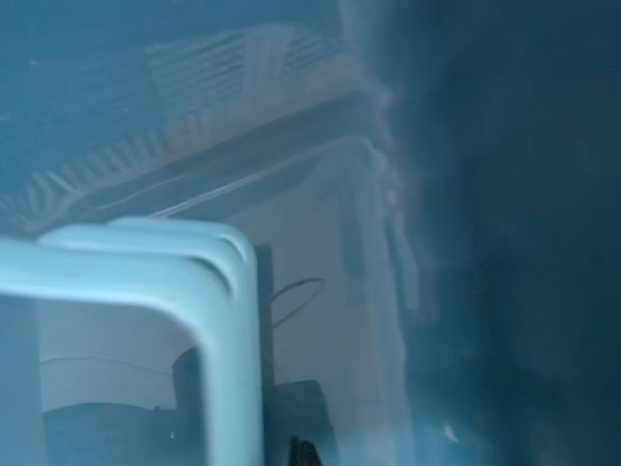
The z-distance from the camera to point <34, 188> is 4.1 inches.
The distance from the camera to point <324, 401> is 4.4 inches.
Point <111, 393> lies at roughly 4.1 inches from the camera.
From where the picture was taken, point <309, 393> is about 4.4 inches away.
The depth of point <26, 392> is 3.9 inches.
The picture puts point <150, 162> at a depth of 4.2 inches.
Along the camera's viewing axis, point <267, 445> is 4.2 inches out.
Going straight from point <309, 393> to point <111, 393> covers 2.1 inches.
